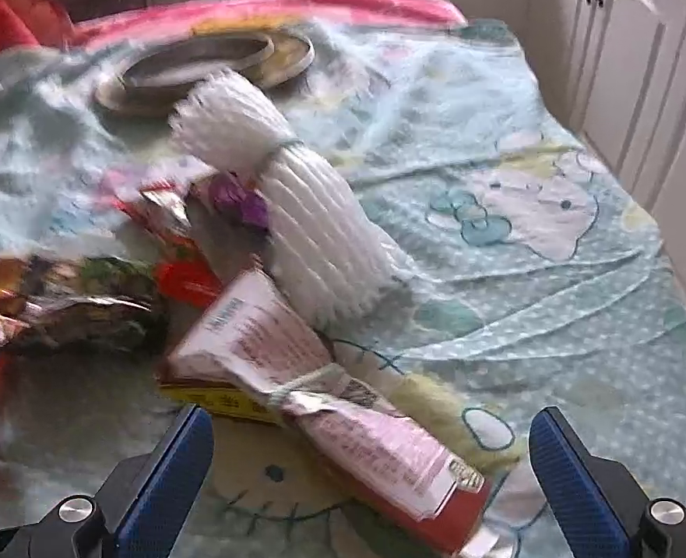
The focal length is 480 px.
What's the depth to the spot at pixel <446, 234>?
a. 234 millimeters
b. 1342 millimeters
c. 419 millimeters
d. 750 millimeters
a
Give me the range from the camera to the spot at pixel <276, 279>.
a. 324 millimeters
b. 599 millimeters
c. 95 millimeters
d. 175 millimeters
d
Relative to the camera, is the spot at pixel <77, 93> nearer than the spot at pixel <106, 245>?
a. No
b. Yes
a
what is distance of the spot at pixel <304, 153> to the camera
a. 655 millimeters
b. 105 millimeters
c. 194 millimeters
d. 356 millimeters
c
Estimate the distance that separates the spot at pixel <446, 234> and the spot at pixel <304, 153>.
a. 84 millimeters
b. 302 millimeters
c. 159 millimeters
d. 44 millimeters
a
i need the depth for the spot at pixel <206, 191>
a. 229 millimeters
b. 152 millimeters
a
